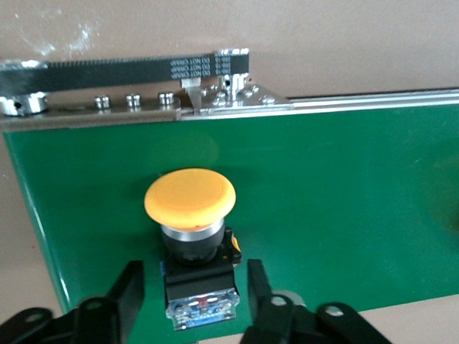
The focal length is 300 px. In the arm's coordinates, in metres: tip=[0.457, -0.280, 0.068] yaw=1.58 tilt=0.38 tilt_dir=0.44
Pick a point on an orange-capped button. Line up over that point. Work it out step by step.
Orange-capped button: at (190, 205)
Spot straight below the gripper: (195, 275)
Error right in the picture ≈ -0.001 m
Error up in the picture ≈ 0.051 m
Picture right, in the arm's axes = (cos(yaw), sin(yaw)) = (cos(1.58), sin(1.58)) = (-0.009, 1.000)
Picture up, in the arm's axes = (-sin(yaw), cos(yaw)) = (-1.000, -0.009)
Move = error right × picture right + error up × picture up = -0.001 × (-0.009, 1.000) + 0.051 × (-1.000, -0.009) = (-0.051, -0.001) m
New position = tip + move = (0.457, -0.280) + (-0.051, -0.001) = (0.406, -0.281) m
Distance to move = √((-0.051)² + (-0.001)²) = 0.051 m
Lined up before moving (within 0.02 m)? 0.051 ≥ 0.02, so no
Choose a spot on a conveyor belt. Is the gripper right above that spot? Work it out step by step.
Conveyor belt: at (335, 197)
Spot straight below the gripper: (195, 275)
Error right in the picture ≈ 0.081 m
Error up in the picture ≈ 0.034 m
Picture right, in the arm's axes = (cos(yaw), sin(yaw)) = (cos(1.58), sin(1.58)) = (-0.009, 1.000)
Picture up, in the arm's axes = (-sin(yaw), cos(yaw)) = (-1.000, -0.009)
Move = error right × picture right + error up × picture up = 0.081 × (-0.009, 1.000) + 0.034 × (-1.000, -0.009) = (-0.035, 0.081) m
New position = tip + move = (0.457, -0.280) + (-0.035, 0.081) = (0.422, -0.199) m
Distance to move = √((-0.035)² + 0.081²) = 0.088 m
Lined up (within 0.02 m)? 0.088 ≥ 0.02, so no
